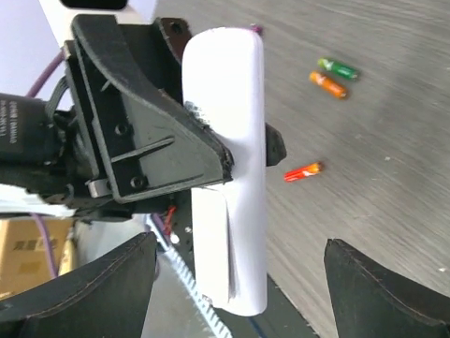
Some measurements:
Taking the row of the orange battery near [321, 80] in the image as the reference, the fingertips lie below it.
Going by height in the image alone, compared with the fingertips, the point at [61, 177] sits higher.
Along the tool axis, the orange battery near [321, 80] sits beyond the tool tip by 22 cm.
